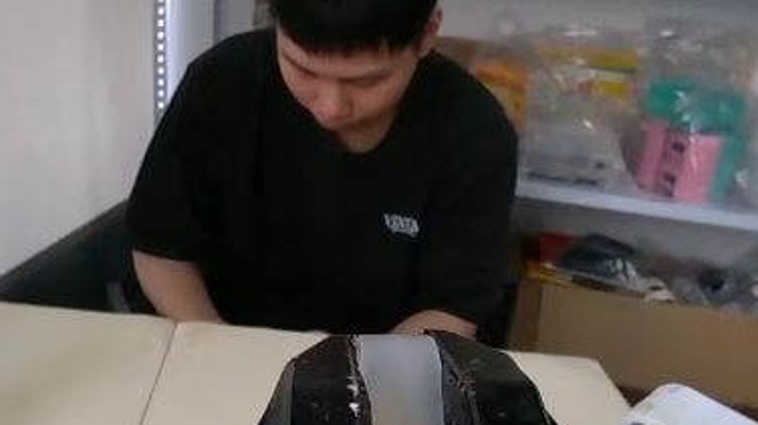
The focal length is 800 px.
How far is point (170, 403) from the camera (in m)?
0.592
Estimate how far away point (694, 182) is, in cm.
160.7
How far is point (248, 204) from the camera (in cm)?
96.1
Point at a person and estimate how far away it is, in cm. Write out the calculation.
Pixel: (347, 172)
Opposite edges: (178, 87), (504, 113)
Size in pixels = √((504 − 178)² + (113 − 87)²) = 327 px
Real size ≈ 39.4 cm
Distance = focal length × real size / size in pixels = 800 × 39.4 / 327 = 96.4 cm
